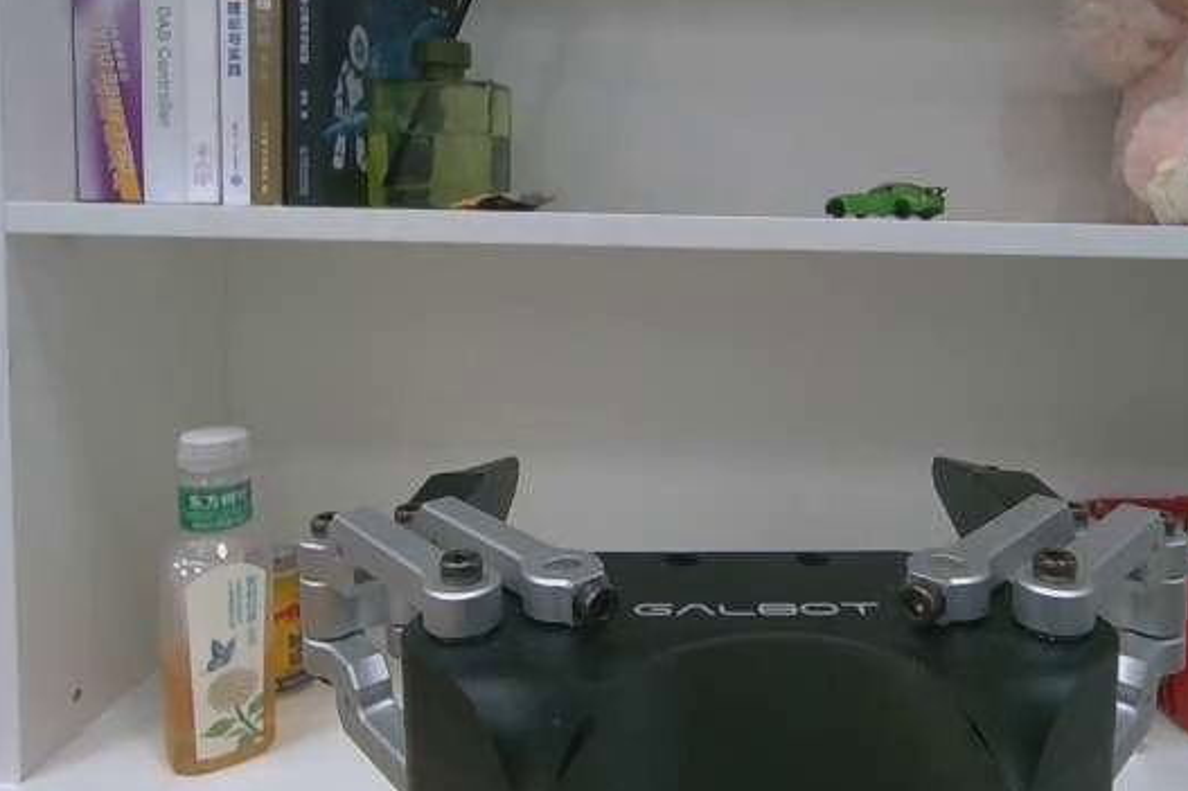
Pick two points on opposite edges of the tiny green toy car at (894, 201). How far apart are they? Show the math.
Physical size: about 7.9 cm
Edge pixels: (828, 201), (945, 201)
Size in pixels = 945 - 828 = 117 px
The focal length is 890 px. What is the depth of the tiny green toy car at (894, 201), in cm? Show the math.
Distance = focal length * physical size / size in pixels = 890 * 7.9 / 117 = 60.1 cm
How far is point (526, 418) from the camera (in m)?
0.754
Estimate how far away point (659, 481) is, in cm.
75.7
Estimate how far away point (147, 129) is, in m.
0.558
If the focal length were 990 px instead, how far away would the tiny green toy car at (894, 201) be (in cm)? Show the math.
Distance = focal length * physical size / size in pixels = 990 * 7.9 / 117 = 66.8 cm
